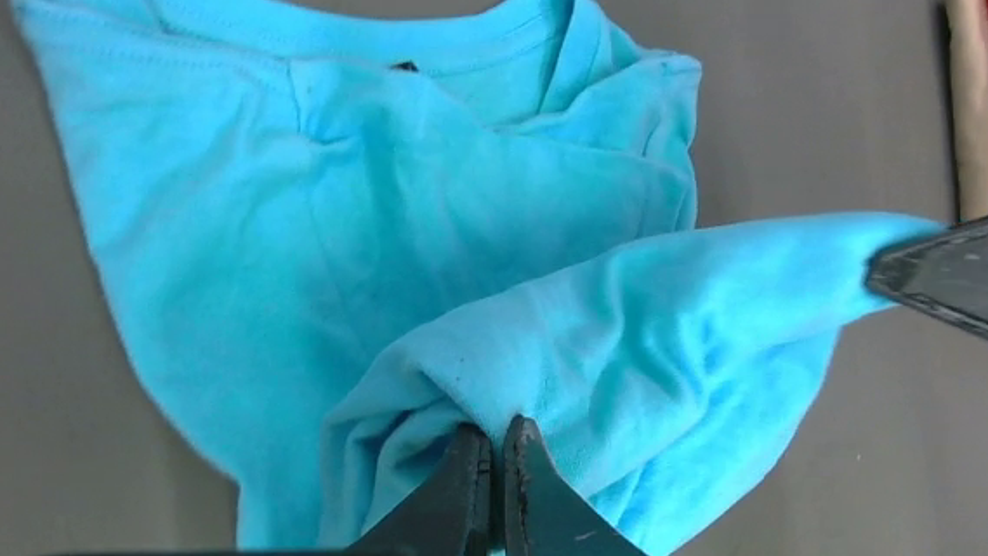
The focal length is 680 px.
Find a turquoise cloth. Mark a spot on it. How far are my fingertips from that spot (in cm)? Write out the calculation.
Where the fingertips would meet: at (499, 436), depth: about 14.9 cm
Turquoise cloth: at (344, 244), depth: about 23.9 cm
Ahead = object depth - fingertip depth = 23.9 - 14.9 = 9.0 cm
Right of the fingertips: about -5.4 cm
Down from the fingertips: about -5.6 cm
Total distance = sqrt(ahead^2 + right^2 + down^2) = sqrt(9.0^2 + (-5.4)^2 + (-5.6)^2) = 11.9 cm
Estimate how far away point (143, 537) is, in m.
0.209
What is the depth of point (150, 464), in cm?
21.1
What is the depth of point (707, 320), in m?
0.194
